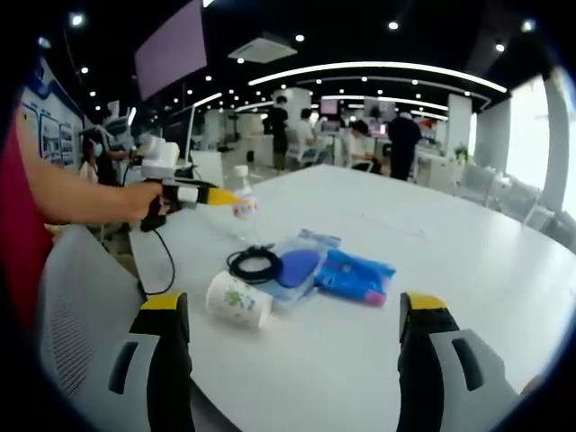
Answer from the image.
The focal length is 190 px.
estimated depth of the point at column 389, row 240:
44.5 centimeters
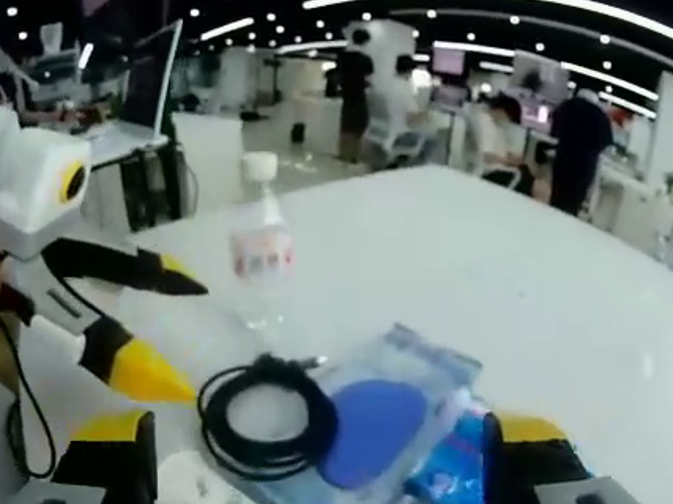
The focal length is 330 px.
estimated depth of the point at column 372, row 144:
300.1 centimeters
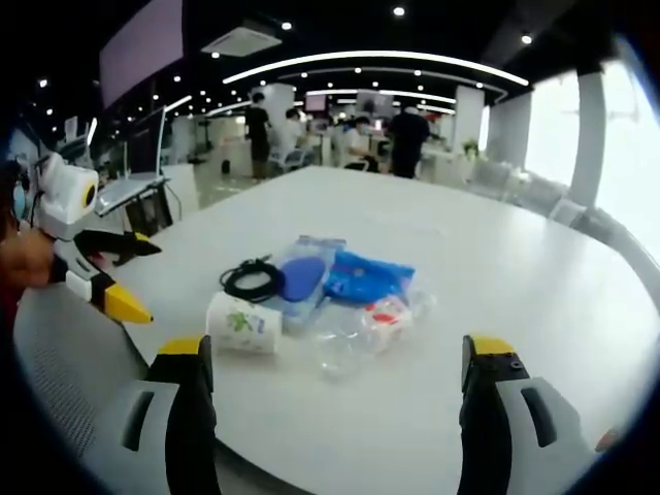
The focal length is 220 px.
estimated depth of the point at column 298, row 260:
39.8 centimeters
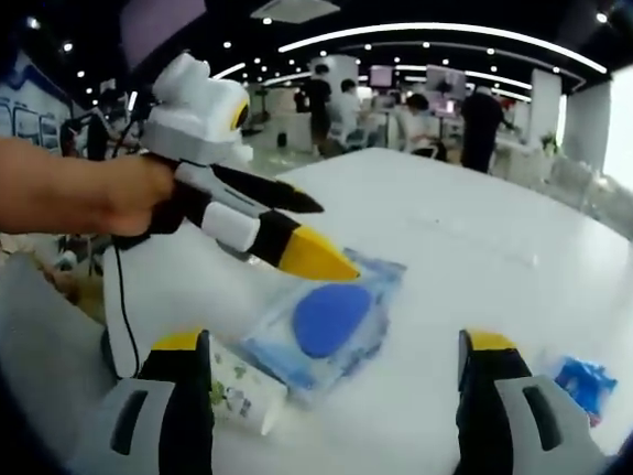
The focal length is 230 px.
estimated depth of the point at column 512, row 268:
30.0 centimeters
